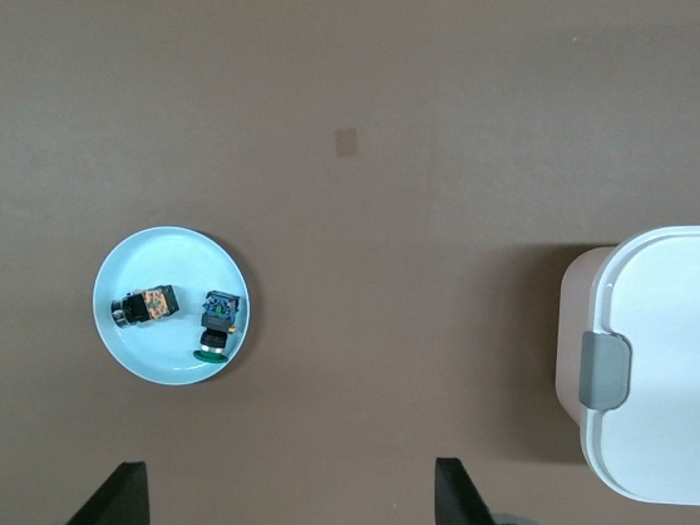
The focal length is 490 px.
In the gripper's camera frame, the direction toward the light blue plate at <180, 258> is up.
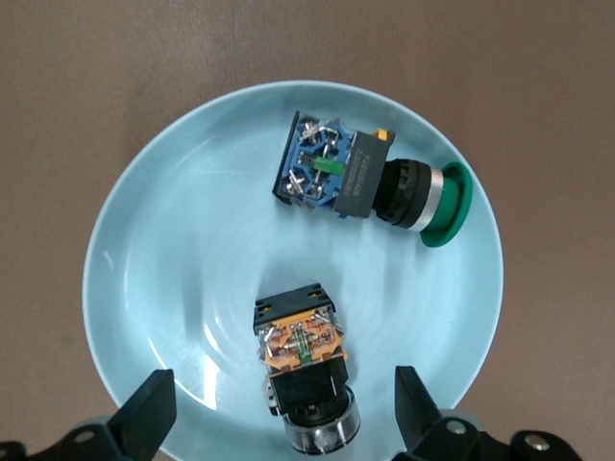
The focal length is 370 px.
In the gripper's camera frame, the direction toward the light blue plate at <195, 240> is up.
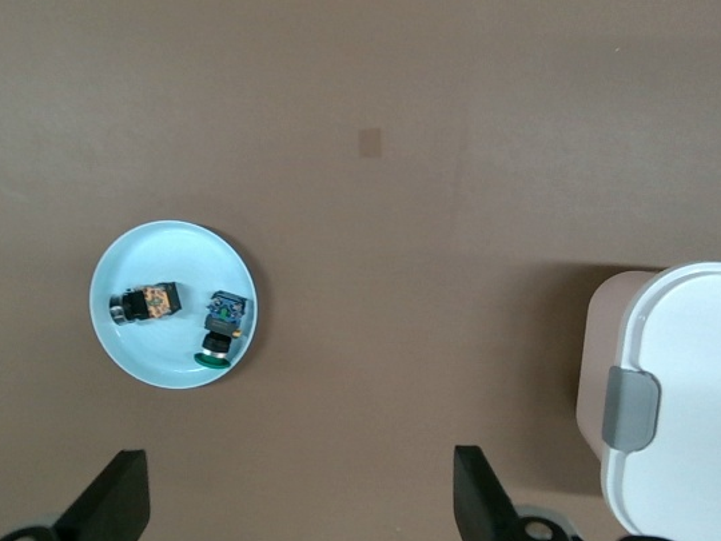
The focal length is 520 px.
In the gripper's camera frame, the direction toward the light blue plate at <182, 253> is up.
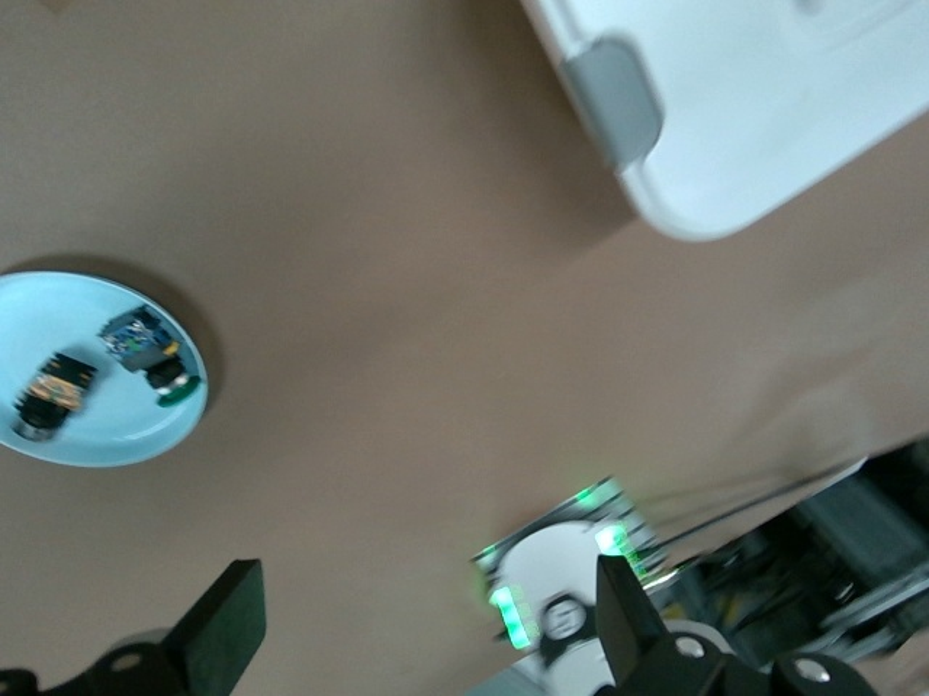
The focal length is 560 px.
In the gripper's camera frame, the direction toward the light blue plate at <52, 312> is up.
